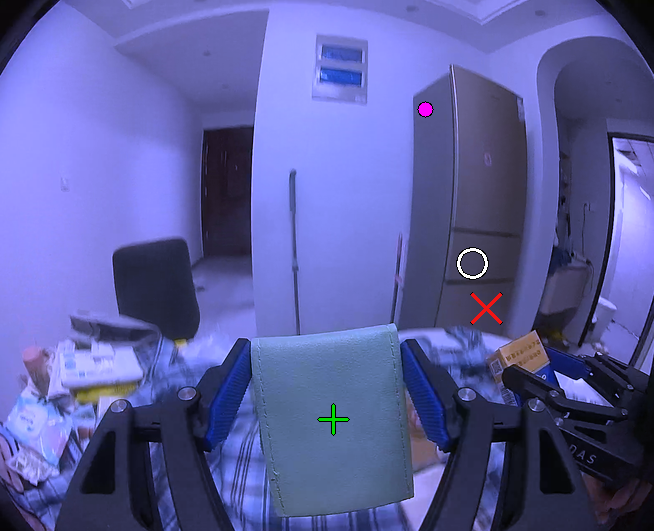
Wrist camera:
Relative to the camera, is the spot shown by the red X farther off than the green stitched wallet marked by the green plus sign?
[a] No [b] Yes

[b]

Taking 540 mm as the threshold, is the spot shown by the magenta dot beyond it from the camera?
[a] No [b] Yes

[b]

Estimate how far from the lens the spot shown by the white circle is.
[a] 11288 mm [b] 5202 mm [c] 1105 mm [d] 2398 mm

[c]

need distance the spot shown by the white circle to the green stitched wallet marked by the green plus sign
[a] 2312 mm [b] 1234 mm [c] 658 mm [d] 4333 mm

[b]

